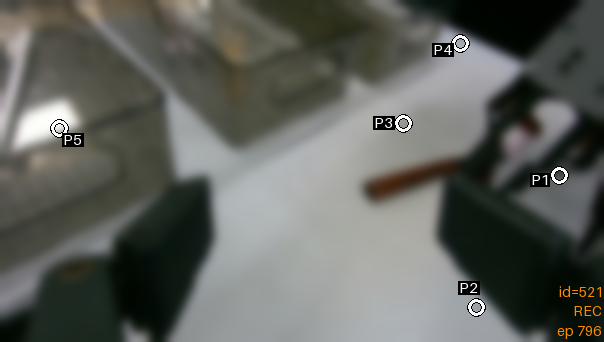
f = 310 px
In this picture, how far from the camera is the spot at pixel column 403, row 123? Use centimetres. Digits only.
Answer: 32.2
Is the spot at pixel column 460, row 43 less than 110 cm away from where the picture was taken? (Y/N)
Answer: Y
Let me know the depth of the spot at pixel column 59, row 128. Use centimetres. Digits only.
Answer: 23.8
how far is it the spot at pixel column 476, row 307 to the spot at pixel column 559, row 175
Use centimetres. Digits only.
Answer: 20.0
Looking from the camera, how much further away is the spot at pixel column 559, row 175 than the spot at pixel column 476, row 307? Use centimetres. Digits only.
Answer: 10.8
